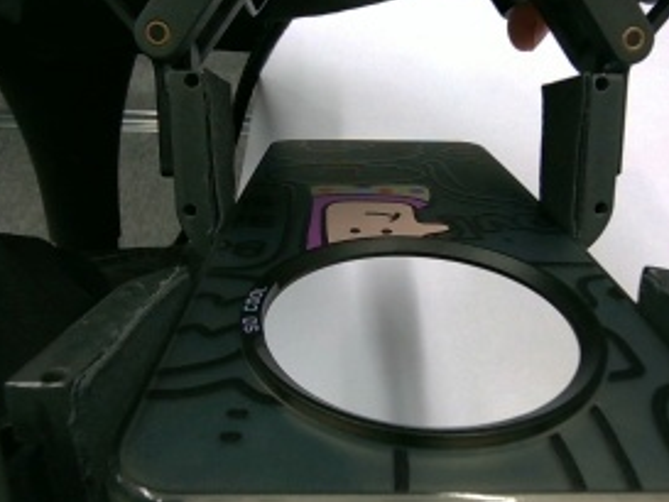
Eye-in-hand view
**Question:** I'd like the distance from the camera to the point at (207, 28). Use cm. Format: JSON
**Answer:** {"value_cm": 12.3}

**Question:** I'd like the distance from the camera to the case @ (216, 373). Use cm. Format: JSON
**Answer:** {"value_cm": 7.0}

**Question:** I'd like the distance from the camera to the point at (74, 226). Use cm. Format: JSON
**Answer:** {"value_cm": 50.2}

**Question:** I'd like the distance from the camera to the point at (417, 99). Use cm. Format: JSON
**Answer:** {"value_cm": 34.6}

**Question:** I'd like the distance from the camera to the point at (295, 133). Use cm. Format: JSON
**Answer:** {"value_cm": 30.9}

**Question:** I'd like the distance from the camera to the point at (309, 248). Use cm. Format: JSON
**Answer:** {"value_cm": 10.0}

